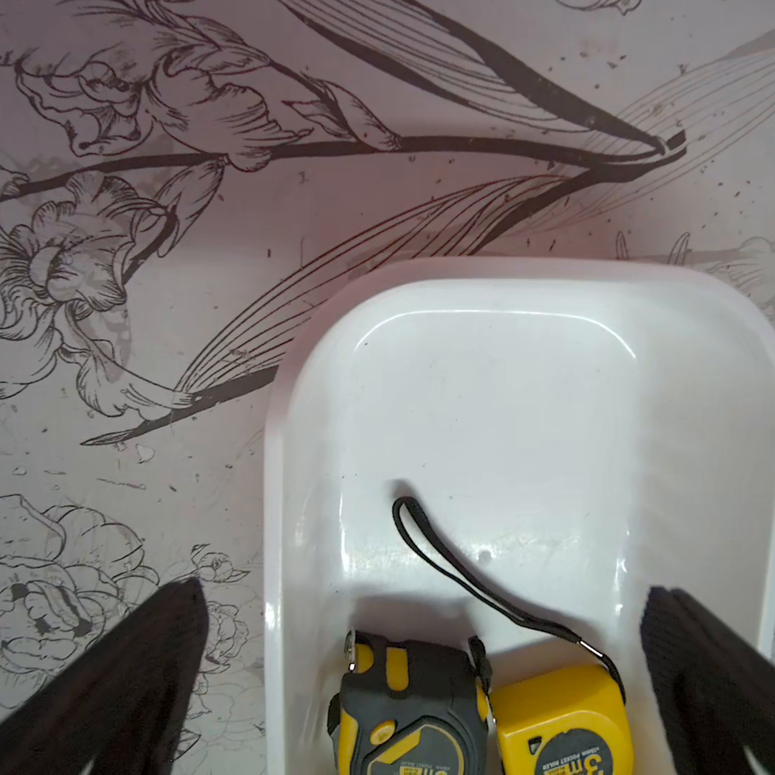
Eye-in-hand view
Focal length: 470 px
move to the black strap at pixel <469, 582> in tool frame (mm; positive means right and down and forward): 18, 99, 84
